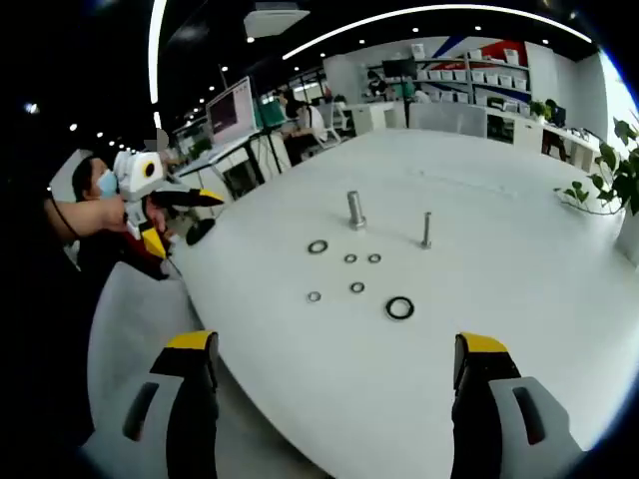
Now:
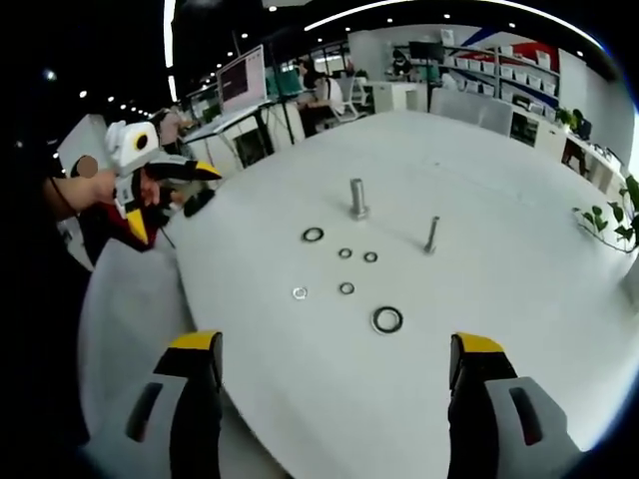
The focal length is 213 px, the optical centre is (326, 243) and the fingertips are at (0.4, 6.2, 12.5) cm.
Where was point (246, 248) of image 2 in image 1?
[254, 265]
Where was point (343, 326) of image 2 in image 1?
[358, 320]
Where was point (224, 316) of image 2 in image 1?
[237, 327]
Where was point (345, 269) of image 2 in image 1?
[353, 272]
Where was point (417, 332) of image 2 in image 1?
[427, 317]
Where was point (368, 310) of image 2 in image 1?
[381, 302]
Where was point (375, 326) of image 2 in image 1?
[388, 314]
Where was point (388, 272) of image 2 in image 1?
[393, 269]
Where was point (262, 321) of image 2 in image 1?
[277, 327]
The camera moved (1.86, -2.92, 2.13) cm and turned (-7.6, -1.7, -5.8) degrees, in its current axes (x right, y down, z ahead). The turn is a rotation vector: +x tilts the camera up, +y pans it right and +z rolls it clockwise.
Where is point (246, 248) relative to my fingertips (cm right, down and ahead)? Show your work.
In image 1: (254, 265)
Lens distortion: small
Corrected for the turn = (254, 265) rotated by (7.6, 1.7, 5.8) degrees = (261, 230)
Shift in y = 230 - 248 = -18 px
Pixels from centre = 230 - 243 = -13 px
Depth = (focal length · move down - pixels from centre · move ahead) / shift = (213 · (-2.92) - (-13) · 2.13) / (-18) = (-621.96 - (-27.69)) / (-18) = -594.27 / (-18) = 33.0 cm
Right of the camera ≈ -13.2 cm
Down from the camera ≈ 0.8 cm
Offset = (right, down, depth) - fingertips = (-13.2, 0.8, 33.0) - (0.4, 6.2, 12.5) = (-13.6, -5.4, 20.5) cm
Would closing now pinch that exact spot? no
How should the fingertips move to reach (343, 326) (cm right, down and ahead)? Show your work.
In image 1: (358, 320)
Lens distortion: small
Corrected for the turn = (358, 320) rotated by (7.6, 1.7, 5.8) degrees = (357, 293)
Shift in y = 293 - 326 = -33 px
Pixels from centre = 293 - 243 = 50 px
Depth = (focal length · move down - pixels from centre · move ahead) / shift = (213 · (-2.92) - 50 · 2.13) / (-33) = (-621.96 - 106.5) / (-33) = -728.46 / (-33) = 22.1 cm
Right of the camera ≈ 1.9 cm
Down from the camera ≈ 9.1 cm
Offset = (right, down, depth) - fingertips = (1.9, 9.1, 22.1) - (0.4, 6.2, 12.5) = (1.5, 2.9, 9.6) cm
Would closing now pinch that exact spot? no
